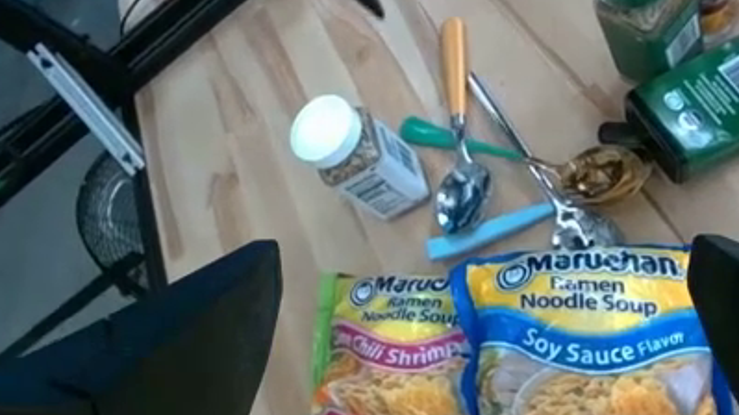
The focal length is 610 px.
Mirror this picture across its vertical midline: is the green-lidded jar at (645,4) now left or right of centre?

left

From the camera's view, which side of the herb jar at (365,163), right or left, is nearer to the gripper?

right

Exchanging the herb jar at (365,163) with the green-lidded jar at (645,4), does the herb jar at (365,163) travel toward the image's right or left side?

right

